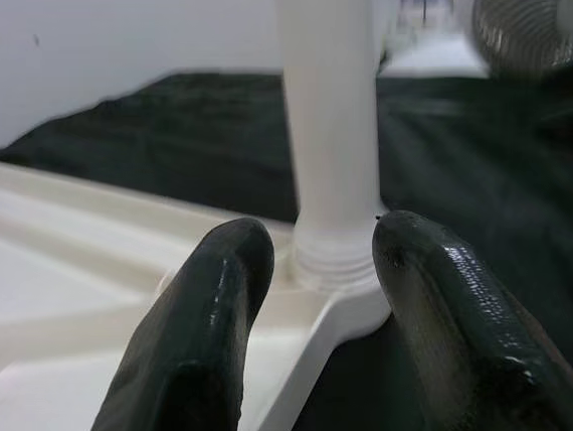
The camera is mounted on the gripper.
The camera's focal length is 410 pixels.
[request] Estimate how far from the lens the spot at pixel <508, 305> is. A rough figure will do.
[reply] About 6 centimetres.
[request] If I drew a straight line from the spot at pixel <240, 391> to the spot at pixel <508, 305>, how long would it be? A rough figure will do.
[reply] About 4 centimetres.
[request] Report the depth value at the spot at pixel <116, 279>. A rough figure will do.
[reply] About 24 centimetres.
[request] The spot at pixel <257, 231> is further than the spot at pixel <430, 296> by how much? A rough figure will do.
[reply] About 3 centimetres.
[request] Tell me how far into the scene the spot at pixel <406, 125> sits, measured from the camera. A rough figure will do.
[reply] About 36 centimetres.
[request] how far apart the spot at pixel <430, 296> and the spot at pixel <116, 279>
A rough figure will do.
[reply] About 22 centimetres.
[request] How far is the spot at pixel <409, 261> from where the picture was taken? A rough figure will do.
[reply] About 8 centimetres.
